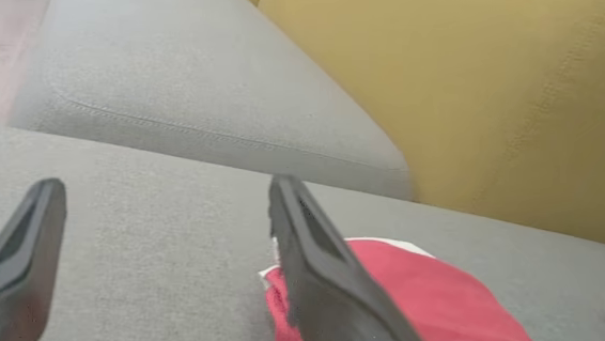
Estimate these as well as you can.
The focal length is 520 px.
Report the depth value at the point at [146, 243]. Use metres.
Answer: Approximately 0.332 metres.
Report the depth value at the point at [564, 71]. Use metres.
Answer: 0.726 metres or so.
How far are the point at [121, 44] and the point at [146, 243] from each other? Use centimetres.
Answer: 47.3 centimetres
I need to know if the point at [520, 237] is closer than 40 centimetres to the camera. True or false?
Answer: False.
